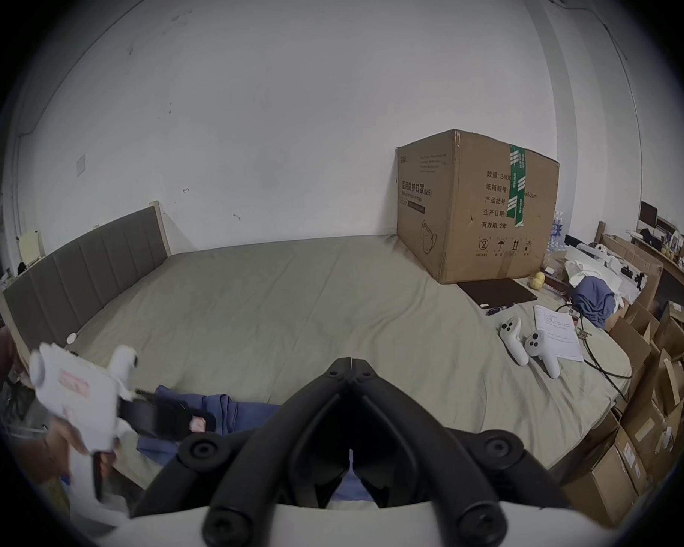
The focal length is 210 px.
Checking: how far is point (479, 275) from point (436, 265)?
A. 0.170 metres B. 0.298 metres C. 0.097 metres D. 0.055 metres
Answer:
A
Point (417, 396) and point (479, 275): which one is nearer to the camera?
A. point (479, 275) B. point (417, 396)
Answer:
B
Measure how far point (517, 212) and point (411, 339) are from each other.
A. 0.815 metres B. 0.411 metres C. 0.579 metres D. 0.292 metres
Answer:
C
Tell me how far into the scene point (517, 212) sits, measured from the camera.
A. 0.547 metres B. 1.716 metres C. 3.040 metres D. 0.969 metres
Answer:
A
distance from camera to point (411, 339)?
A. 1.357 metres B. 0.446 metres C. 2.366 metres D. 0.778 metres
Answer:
B
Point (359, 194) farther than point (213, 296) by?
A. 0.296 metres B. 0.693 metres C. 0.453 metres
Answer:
C
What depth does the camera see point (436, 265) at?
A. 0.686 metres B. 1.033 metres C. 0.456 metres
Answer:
A
